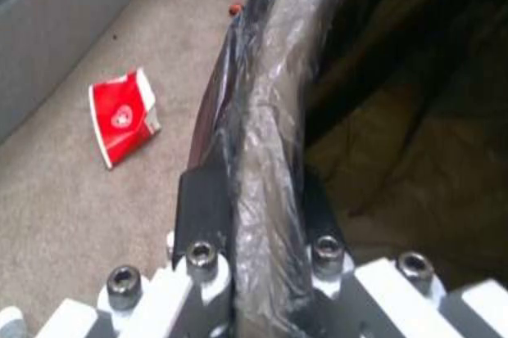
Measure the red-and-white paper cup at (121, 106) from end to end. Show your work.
Physical size ≈ 12.8 cm
Edge pixels: (112, 79), (136, 148)
Size in pixels = √((136 - 112)² + (148 - 79)²) = 73 px
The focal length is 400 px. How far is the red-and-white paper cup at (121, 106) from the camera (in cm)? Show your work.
Depth = focal length · physical size / size in pixels = 400 · 12.8 / 73 = 70.1 cm
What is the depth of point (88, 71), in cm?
77.3
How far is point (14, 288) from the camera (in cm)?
47.5
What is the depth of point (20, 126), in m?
0.659
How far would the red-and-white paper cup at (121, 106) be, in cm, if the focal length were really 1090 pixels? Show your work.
Depth = focal length · physical size / size in pixels = 1090 · 12.8 / 73 = 191.1 cm
